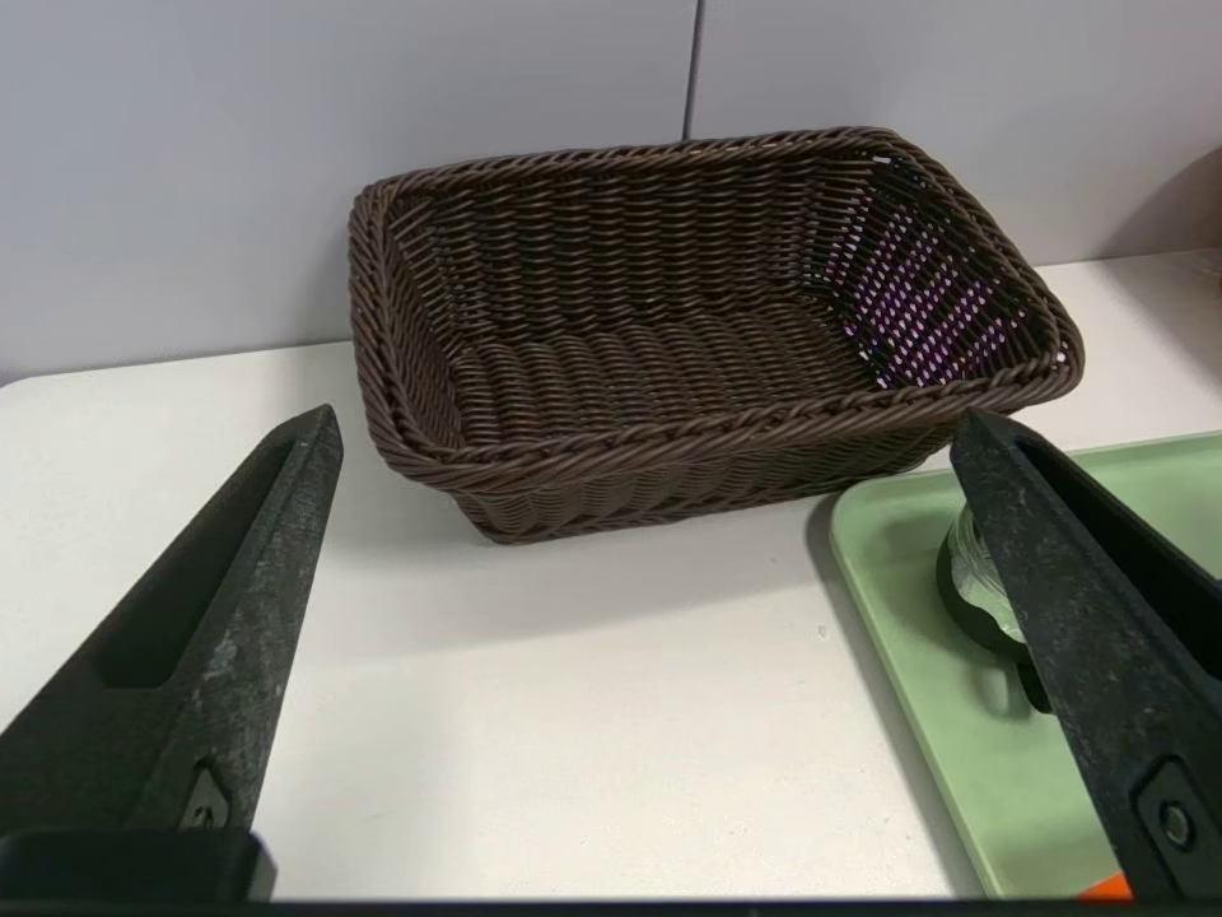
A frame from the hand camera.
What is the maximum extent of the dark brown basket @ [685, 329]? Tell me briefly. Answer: Probably 11.8 inches.
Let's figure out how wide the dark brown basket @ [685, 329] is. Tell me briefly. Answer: About 7.5 inches across.
